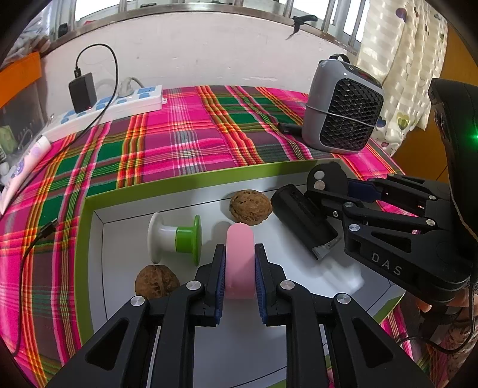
> How much jaw opening does the black block located at (304, 221) require?
roughly 2.9cm
> distance from camera to the black block located at (304, 221)?
roughly 13.5cm
> I need the actual distance from the disc located at (327, 177) to the black block located at (304, 221), not the on-screen one.
roughly 5.0cm
